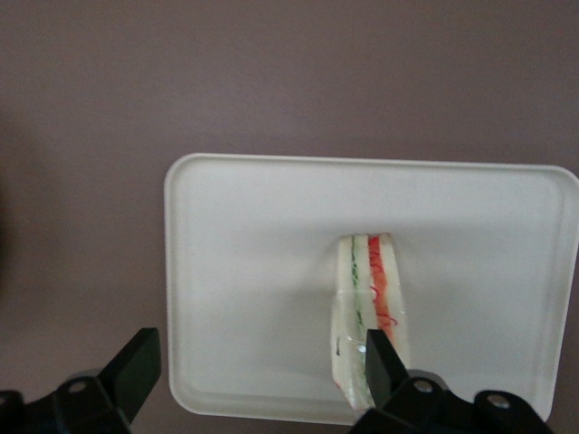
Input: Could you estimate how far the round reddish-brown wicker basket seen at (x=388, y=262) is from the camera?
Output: I can't see the round reddish-brown wicker basket here.
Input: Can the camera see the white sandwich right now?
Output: yes
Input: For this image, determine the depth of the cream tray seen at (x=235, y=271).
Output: About 345 mm.
